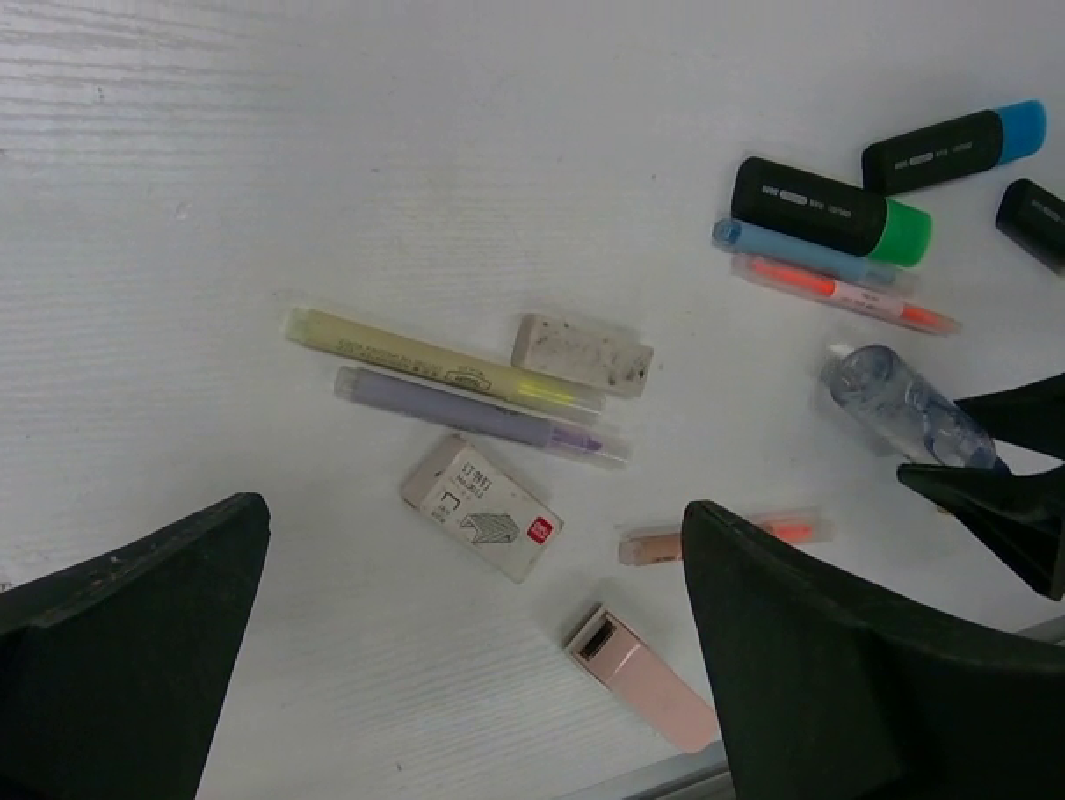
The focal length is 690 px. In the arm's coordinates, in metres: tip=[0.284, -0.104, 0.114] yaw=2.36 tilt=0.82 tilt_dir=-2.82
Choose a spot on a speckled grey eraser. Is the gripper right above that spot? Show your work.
Speckled grey eraser: pixel (563, 350)
Where the gripper would land: (356, 436)
Offset right in the image ~ 0.073 m
Offset up in the image ~ 0.029 m
Image right, in the arm's axes = (cos(yaw), sin(yaw)) = (cos(2.36), sin(2.36)) = (-0.710, 0.704)
Image up, in the arm's axes = (-sin(yaw), cos(yaw)) = (-0.704, -0.710)
Move = offset right * image right + offset up * image up = 0.073 * (-0.710, 0.704) + 0.029 * (-0.704, -0.710) = (-0.072, 0.031) m
Goal = tip + move = (0.284, -0.104) + (-0.072, 0.031) = (0.212, -0.073) m
Length of the move = sqrt((-0.072)**2 + 0.031**2) = 0.078 m
Lined up (within 0.02 m)? 0.078 >= 0.02, so no
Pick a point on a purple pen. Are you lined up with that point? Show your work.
Purple pen: pixel (368, 387)
Where the gripper would land: (356, 436)
Offset right in the image ~ 0.002 m
Offset up in the image ~ 0.018 m
Image right, in the arm's axes = (cos(yaw), sin(yaw)) = (cos(2.36), sin(2.36)) = (-0.710, 0.704)
Image up, in the arm's axes = (-sin(yaw), cos(yaw)) = (-0.704, -0.710)
Move = offset right * image right + offset up * image up = 0.002 * (-0.710, 0.704) + 0.018 * (-0.704, -0.710) = (-0.014, -0.011) m
Goal = tip + move = (0.284, -0.104) + (-0.014, -0.011) = (0.270, -0.115) m
Length of the move = sqrt((-0.014)**2 + (-0.011)**2) = 0.018 m
Lined up (within 0.02 m)? 0.018 < 0.02, so yes
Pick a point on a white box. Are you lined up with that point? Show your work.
White box: pixel (457, 491)
Where the gripper would land: (356, 436)
Offset right in the image ~ 0.032 m
Offset up in the image ~ -0.019 m
Image right, in the arm's axes = (cos(yaw), sin(yaw)) = (cos(2.36), sin(2.36)) = (-0.710, 0.704)
Image up, in the arm's axes = (-sin(yaw), cos(yaw)) = (-0.704, -0.710)
Move = offset right * image right + offset up * image up = 0.032 * (-0.710, 0.704) + (-0.019) * (-0.704, -0.710) = (-0.009, 0.036) m
Goal = tip + move = (0.284, -0.104) + (-0.009, 0.036) = (0.275, -0.068) m
Length of the move = sqrt((-0.009)**2 + 0.036**2) = 0.037 m
Lined up (within 0.02 m)? 0.037 >= 0.02, so no
